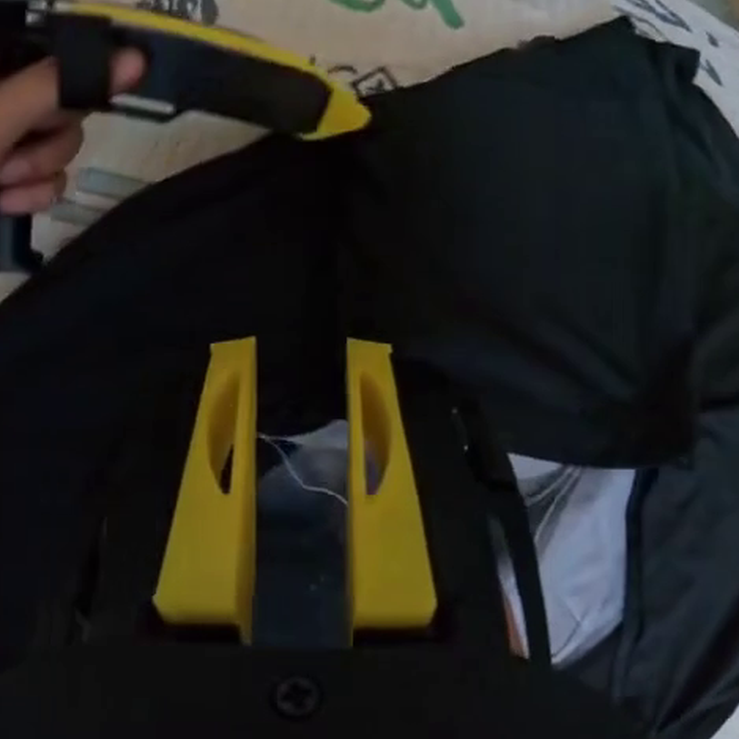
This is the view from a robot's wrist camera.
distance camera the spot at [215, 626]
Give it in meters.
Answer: It's roughly 0.057 m from the lens.
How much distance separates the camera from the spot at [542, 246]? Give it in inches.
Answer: Maybe 7.6 in.
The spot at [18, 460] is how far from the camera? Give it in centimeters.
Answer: The camera is 16.4 cm from the spot at [18, 460].
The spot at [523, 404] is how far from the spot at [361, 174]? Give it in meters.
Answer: I get 0.125 m.
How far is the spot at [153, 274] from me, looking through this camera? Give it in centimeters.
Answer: Looks like 17.5 cm.
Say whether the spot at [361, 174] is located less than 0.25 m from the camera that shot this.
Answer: yes
